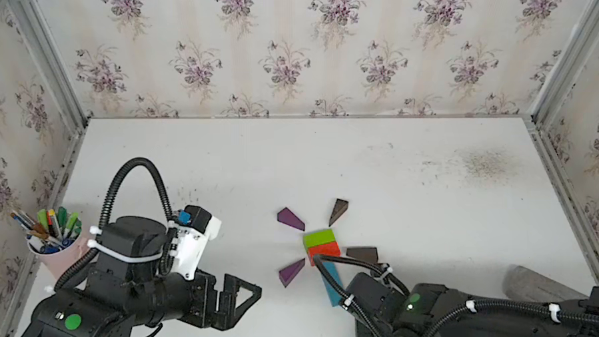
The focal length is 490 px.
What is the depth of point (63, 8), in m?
1.03
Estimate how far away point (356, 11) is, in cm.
105.7
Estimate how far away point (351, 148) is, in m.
1.17
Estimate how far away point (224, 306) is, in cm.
59.8
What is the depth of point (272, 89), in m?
1.21
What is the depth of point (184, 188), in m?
1.09
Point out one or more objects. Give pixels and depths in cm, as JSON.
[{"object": "green rectangular block", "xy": [319, 238], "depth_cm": 99.9}, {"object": "red rectangular block", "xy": [312, 239], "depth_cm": 100.5}, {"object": "colourful pens bundle", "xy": [50, 230], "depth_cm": 90.2}]
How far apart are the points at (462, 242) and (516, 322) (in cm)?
48.8
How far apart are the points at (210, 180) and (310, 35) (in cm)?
39.9
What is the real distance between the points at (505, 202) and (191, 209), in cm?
74.1
